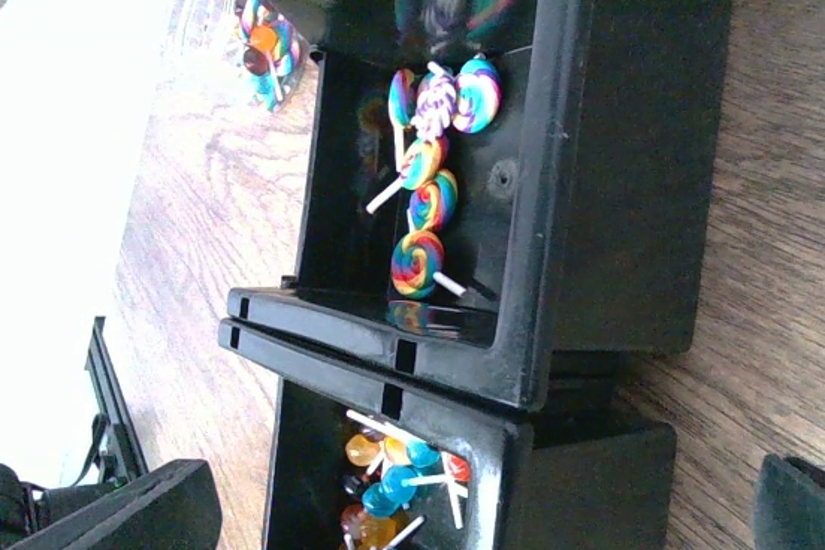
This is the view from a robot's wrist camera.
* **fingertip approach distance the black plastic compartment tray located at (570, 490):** 2.2 cm
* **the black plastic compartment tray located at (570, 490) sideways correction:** right: 1.8 cm
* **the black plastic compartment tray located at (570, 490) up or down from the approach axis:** down
